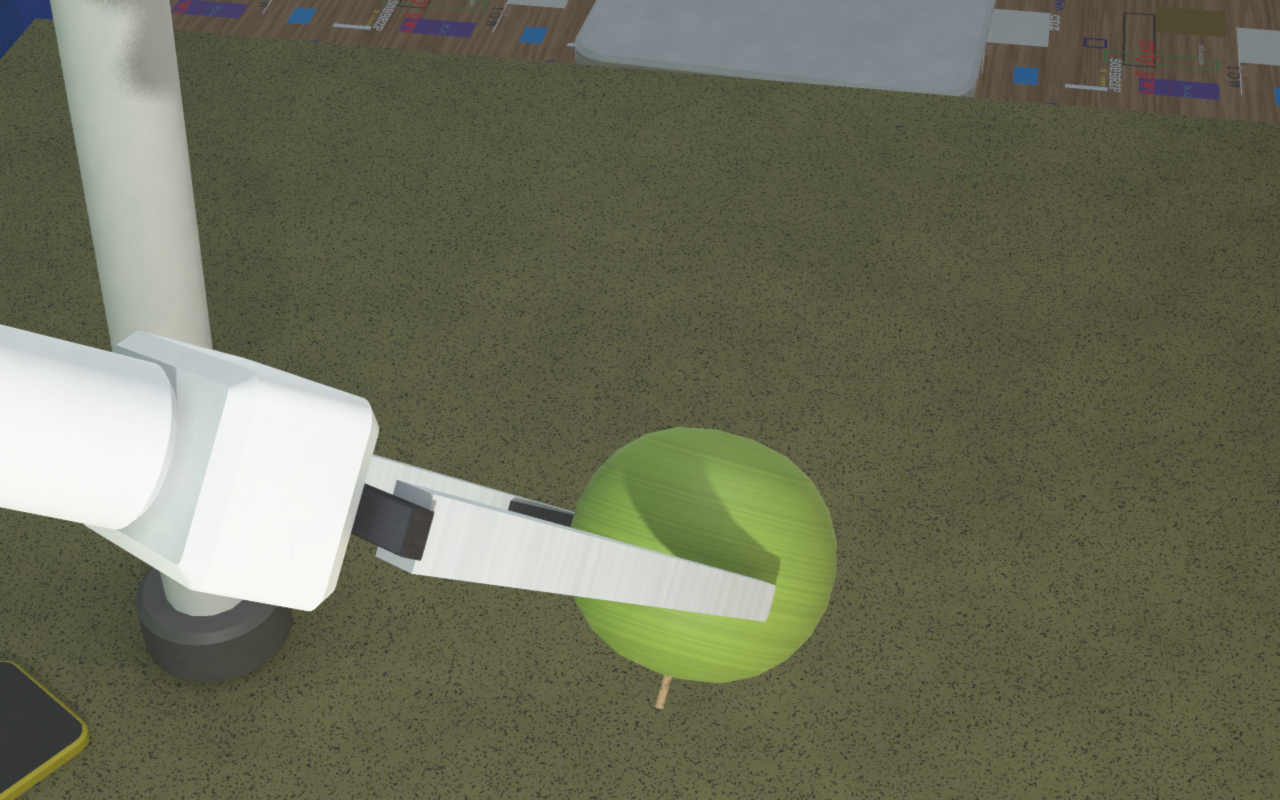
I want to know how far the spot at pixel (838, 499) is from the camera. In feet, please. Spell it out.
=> three feet
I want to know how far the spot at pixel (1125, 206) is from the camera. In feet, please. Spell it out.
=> four feet
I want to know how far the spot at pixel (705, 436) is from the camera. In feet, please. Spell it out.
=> two feet
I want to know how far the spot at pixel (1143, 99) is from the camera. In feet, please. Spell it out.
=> nine feet
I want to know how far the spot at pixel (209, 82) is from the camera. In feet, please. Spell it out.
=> five feet
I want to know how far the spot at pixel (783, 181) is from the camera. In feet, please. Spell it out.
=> four feet
